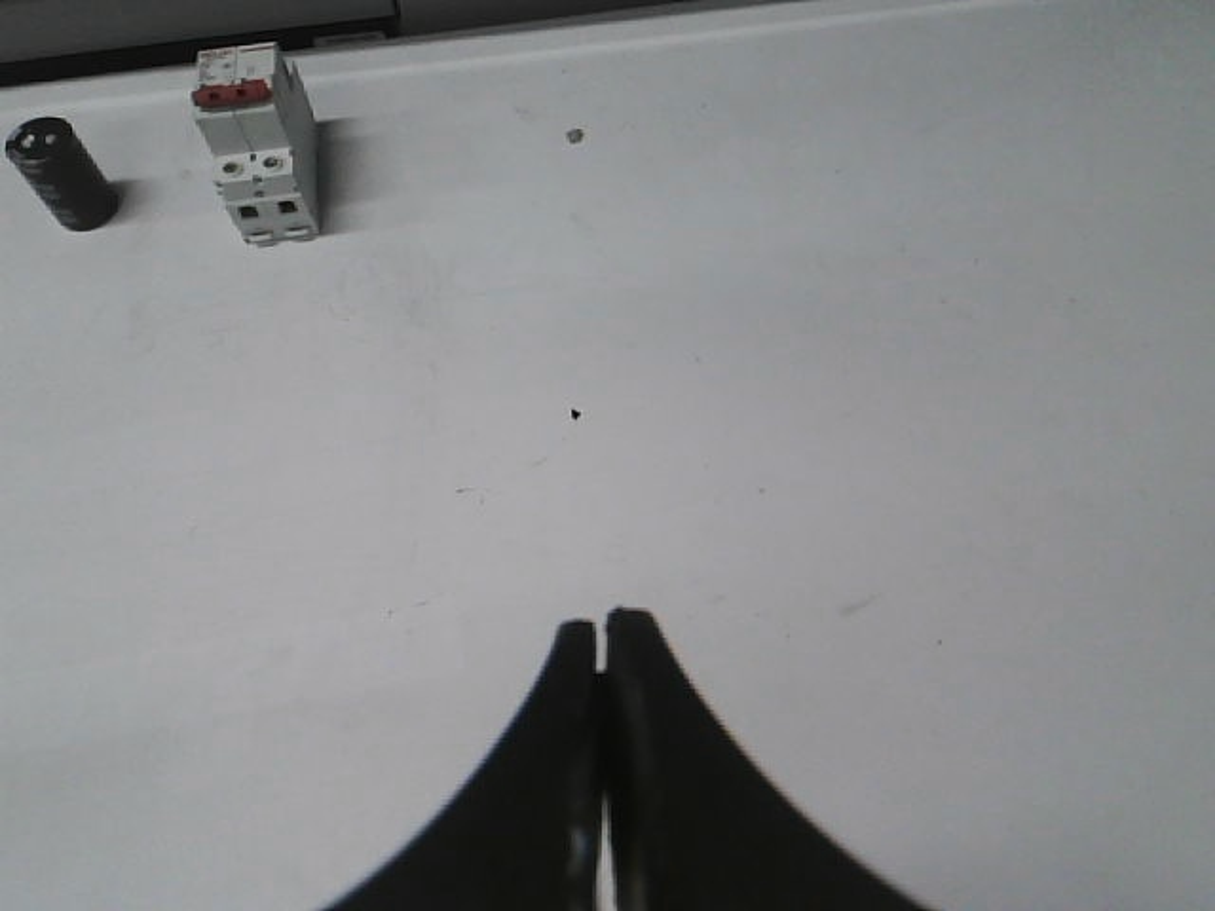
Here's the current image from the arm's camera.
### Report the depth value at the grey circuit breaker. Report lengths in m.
0.404 metres or so.

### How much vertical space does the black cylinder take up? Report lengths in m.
It stands 0.048 metres high.

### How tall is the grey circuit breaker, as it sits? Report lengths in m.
I'd say 0.074 metres.

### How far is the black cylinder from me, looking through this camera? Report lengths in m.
I'd estimate 0.422 metres.

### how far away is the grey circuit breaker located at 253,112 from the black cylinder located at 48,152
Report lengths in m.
Roughly 0.100 metres.

